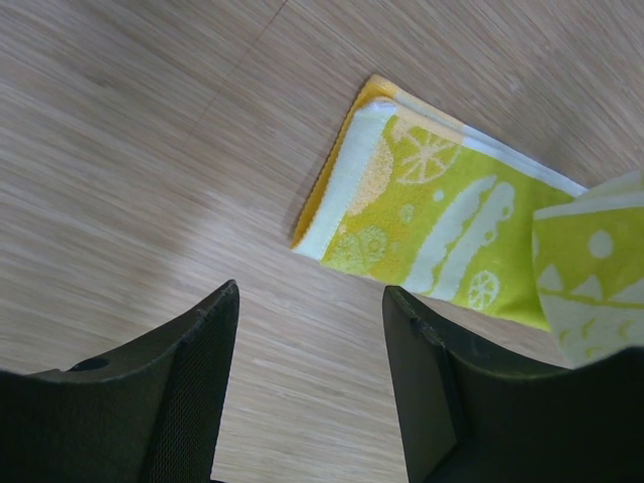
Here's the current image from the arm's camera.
What is the true 3D distance from the spot at [316, 84] to the spot at [378, 401]? In cm, please. Answer in a sentence.

The Euclidean distance from the spot at [316, 84] to the spot at [378, 401] measures 26.0cm.

Compare the spot at [316, 84] with the spot at [358, 457]: which one is closer to the camera? Answer in a sentence.

In the depth comparison of the spot at [316, 84] and the spot at [358, 457], the closer one is the spot at [316, 84].

distance from camera to the spot at [242, 311]? In cm, please. Answer in a sentence.

The spot at [242, 311] lies at roughly 27.4cm from the camera.

How much distance separates the camera from the spot at [378, 401]? In cm, please. Answer in a sentence.

The depth of the spot at [378, 401] is 34.0cm.

